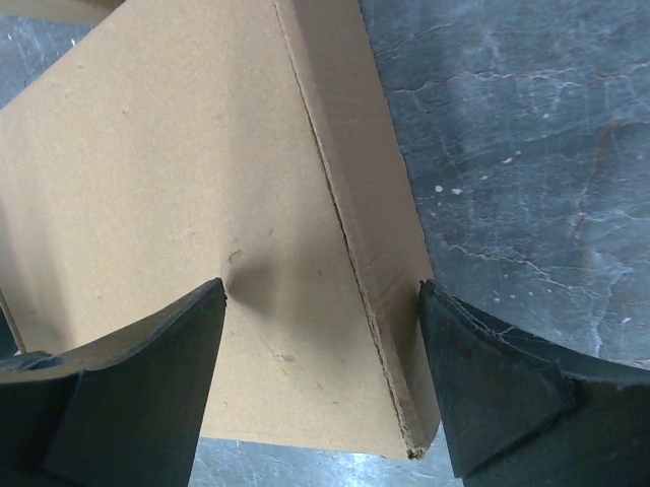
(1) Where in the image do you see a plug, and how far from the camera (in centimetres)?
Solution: I'd need a view that shows the plug, and this one doesn't.
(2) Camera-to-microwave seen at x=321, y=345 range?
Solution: I'd need a view that shows the microwave, and this one doesn't.
(3) Any box in view? True or false?
Solution: true
